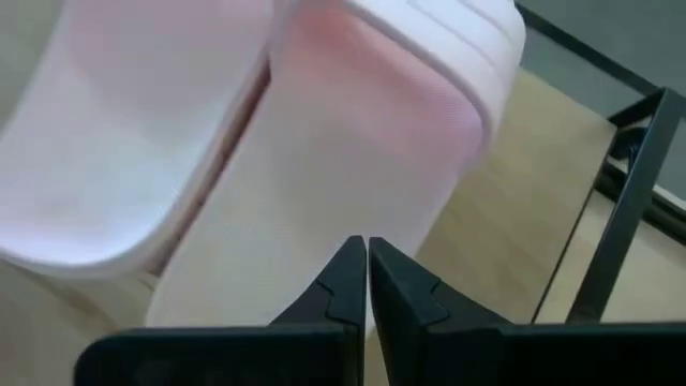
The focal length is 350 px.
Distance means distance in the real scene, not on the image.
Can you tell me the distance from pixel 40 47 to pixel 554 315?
1.764 ft

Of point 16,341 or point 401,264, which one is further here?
point 16,341

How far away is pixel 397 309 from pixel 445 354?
0.075 ft

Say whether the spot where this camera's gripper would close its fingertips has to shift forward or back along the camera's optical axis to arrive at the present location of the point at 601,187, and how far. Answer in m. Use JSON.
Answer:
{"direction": "forward", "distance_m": 0.238}

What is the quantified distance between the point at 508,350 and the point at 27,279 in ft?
1.186

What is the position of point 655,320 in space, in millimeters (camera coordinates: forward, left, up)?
(320, -288, -117)

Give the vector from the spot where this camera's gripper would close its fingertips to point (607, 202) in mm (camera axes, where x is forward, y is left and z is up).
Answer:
(237, -253, 10)

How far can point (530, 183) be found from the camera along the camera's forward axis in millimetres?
188

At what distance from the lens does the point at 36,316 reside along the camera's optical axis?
0.270m

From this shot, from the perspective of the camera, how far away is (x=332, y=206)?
0.597ft

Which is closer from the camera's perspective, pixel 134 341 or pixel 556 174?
pixel 134 341

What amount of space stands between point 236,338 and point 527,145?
197mm

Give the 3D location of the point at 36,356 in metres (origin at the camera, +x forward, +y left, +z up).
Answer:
(0.263, 0.231, -0.123)

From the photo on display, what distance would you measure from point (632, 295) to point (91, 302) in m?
0.472

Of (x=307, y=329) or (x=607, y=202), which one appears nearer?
(x=307, y=329)

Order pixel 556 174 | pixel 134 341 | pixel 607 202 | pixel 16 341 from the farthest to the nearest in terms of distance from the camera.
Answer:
pixel 607 202, pixel 16 341, pixel 556 174, pixel 134 341

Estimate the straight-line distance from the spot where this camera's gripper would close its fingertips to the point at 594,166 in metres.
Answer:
0.153

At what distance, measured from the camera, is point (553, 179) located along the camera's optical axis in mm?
187

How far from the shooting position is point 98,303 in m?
0.276

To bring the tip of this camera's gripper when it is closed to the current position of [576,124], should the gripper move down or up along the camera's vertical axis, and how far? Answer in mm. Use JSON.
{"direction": "up", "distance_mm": 56}

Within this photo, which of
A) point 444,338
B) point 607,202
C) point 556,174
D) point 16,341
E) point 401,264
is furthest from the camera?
point 607,202

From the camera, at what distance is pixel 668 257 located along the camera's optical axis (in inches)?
13.22

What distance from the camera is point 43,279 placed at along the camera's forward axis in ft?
0.908

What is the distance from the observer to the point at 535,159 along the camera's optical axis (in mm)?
190

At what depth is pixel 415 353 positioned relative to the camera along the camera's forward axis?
66 mm

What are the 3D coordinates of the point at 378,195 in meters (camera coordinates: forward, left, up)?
(0.178, -0.018, -0.001)

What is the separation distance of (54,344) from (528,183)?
35.2 centimetres
